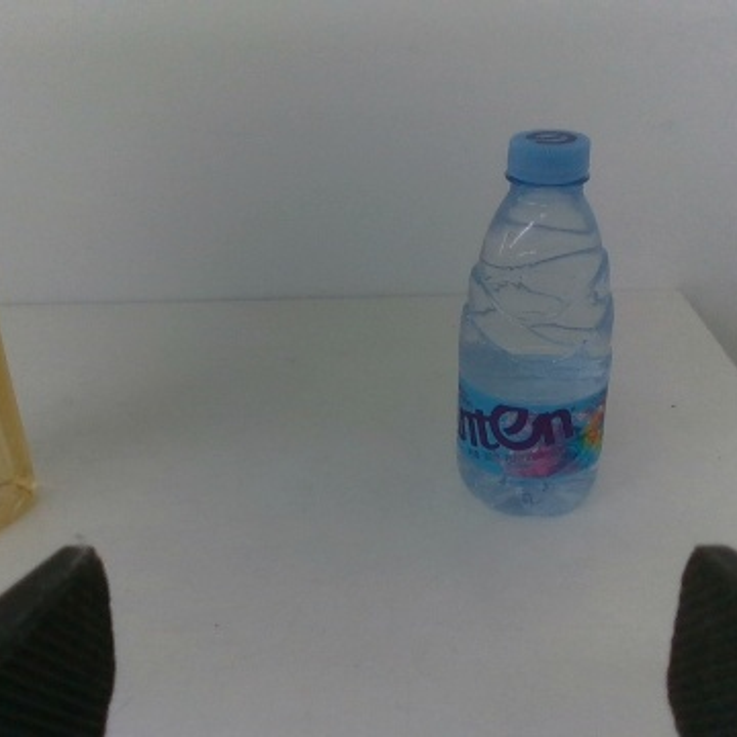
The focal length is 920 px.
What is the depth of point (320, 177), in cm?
60.2
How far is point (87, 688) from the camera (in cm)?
10.8
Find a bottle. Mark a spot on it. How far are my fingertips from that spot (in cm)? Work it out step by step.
Where the fingertips would meet: pixel (395, 613), depth ≈ 11.9 cm
Bottle: pixel (537, 310), depth ≈ 36.6 cm
Forward = object depth - fingertip depth = 36.6 - 11.9 = 24.7 cm
Right of the fingertips ≈ 7.0 cm
Down from the fingertips ≈ -5.4 cm
Straight-line distance = sqrt(forward^2 + right^2 + down^2) = sqrt(24.7^2 + 7.0^2 + (-5.4)^2) = 26.2 cm
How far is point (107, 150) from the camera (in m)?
0.594
